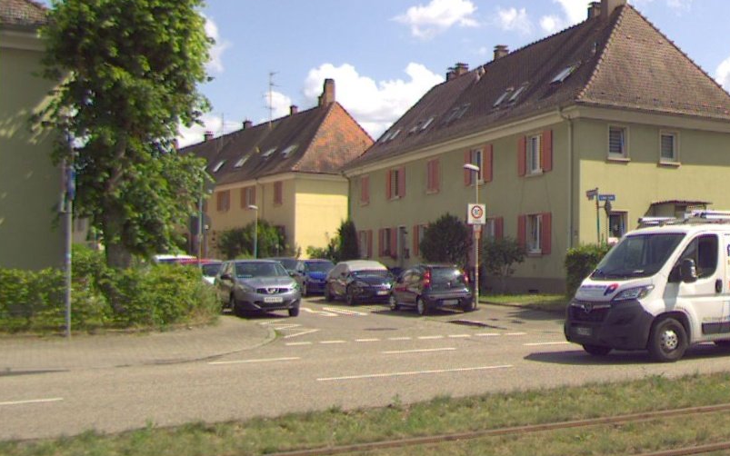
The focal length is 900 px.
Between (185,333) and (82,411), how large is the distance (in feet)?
30.1

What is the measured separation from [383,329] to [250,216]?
44.7 m

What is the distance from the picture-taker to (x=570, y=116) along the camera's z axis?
2939 cm

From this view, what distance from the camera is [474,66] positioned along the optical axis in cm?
4506

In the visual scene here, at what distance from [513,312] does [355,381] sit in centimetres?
1229

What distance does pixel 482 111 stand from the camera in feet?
115

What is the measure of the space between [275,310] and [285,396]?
17.3 metres

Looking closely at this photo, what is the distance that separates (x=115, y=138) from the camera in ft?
68.8

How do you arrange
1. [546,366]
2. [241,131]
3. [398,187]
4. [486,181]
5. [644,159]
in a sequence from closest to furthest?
[546,366], [644,159], [486,181], [398,187], [241,131]

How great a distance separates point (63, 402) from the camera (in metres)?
11.4

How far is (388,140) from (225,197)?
23.6 m

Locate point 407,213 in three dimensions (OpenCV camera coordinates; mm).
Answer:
(2116, -646, 43431)

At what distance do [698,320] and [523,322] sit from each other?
7.96 m

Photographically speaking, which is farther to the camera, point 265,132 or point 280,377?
point 265,132

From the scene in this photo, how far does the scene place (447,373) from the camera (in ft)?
40.8

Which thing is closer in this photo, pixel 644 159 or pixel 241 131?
pixel 644 159

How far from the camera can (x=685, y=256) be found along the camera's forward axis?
15.6m

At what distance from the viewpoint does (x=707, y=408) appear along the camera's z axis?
8.46 m

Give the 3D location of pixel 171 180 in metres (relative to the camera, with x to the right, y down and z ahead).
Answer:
(-4.32, -1.06, 22.38)

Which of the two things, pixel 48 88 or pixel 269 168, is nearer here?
pixel 48 88

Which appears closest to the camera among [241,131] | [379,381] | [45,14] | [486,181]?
[379,381]

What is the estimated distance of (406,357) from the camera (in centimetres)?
1496

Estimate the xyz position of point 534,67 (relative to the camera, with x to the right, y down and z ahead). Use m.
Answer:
(6.86, -6.30, 36.02)
